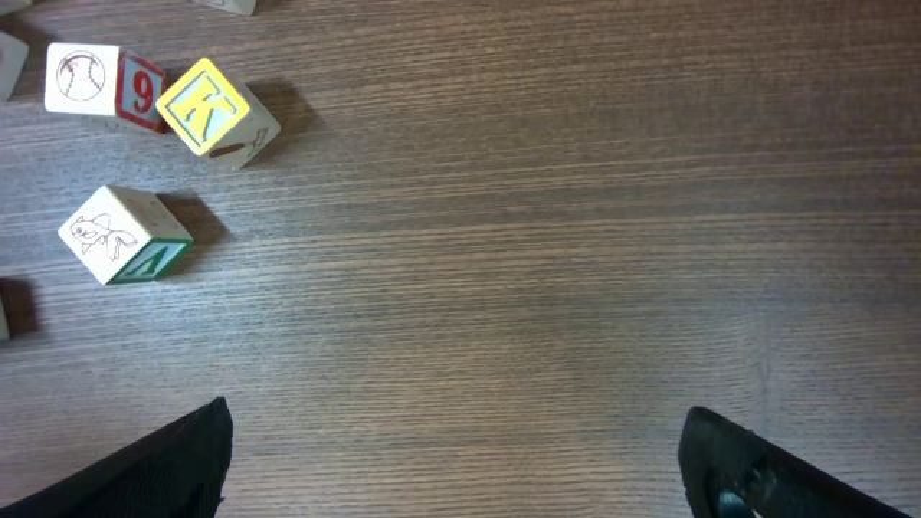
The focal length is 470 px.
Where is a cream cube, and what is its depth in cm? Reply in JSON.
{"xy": [104, 84], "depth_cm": 19.0}
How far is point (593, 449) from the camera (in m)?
0.21
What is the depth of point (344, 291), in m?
0.21
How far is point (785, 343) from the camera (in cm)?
20.5
